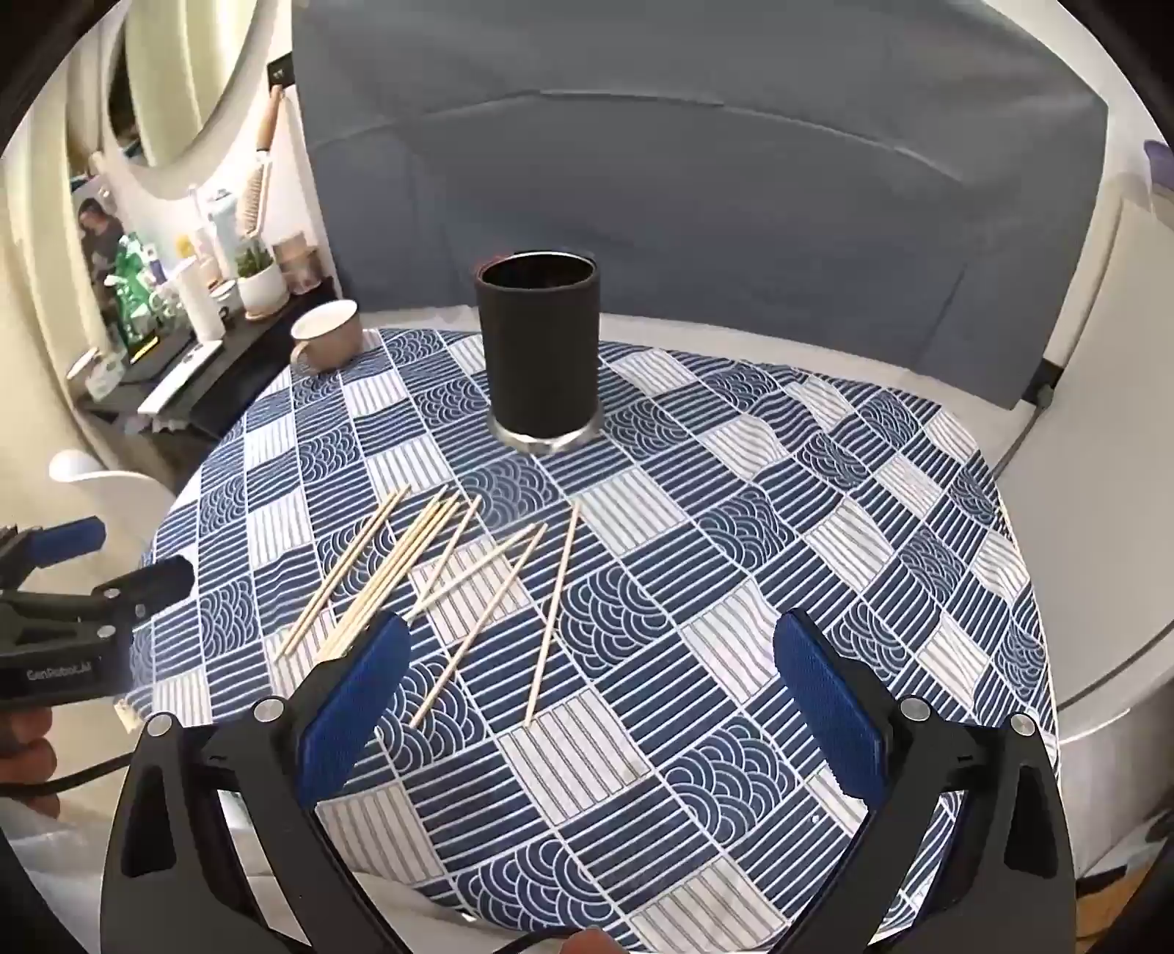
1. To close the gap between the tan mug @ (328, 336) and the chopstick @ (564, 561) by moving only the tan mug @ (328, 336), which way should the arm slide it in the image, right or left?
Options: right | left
right
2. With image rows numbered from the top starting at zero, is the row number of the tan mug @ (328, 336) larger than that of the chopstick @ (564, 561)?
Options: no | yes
no
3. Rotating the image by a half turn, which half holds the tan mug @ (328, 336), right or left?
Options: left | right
right
